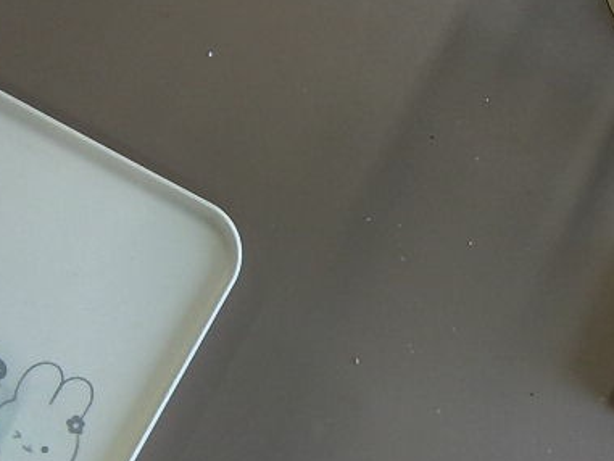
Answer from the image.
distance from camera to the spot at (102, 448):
44.3cm
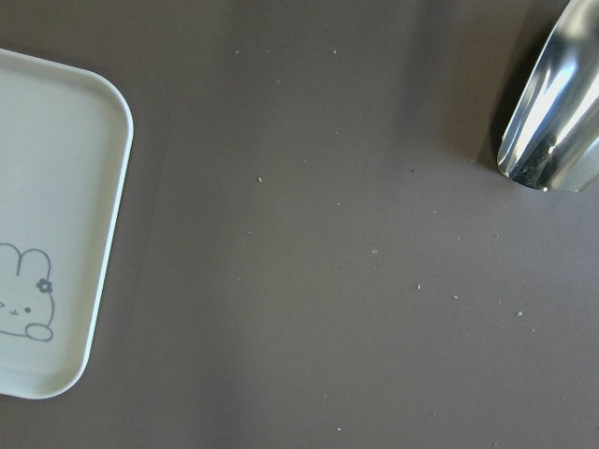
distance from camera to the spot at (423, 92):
29.7cm
